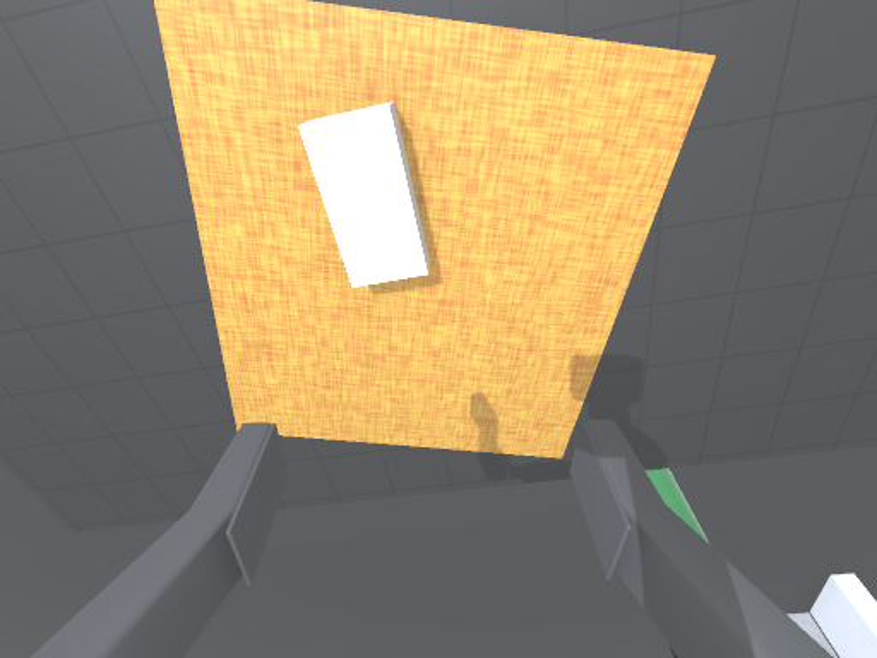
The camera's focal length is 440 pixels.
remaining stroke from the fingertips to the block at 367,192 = 16.8 centimetres
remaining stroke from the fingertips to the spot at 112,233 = 20.0 centimetres
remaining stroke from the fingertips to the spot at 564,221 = 19.0 centimetres
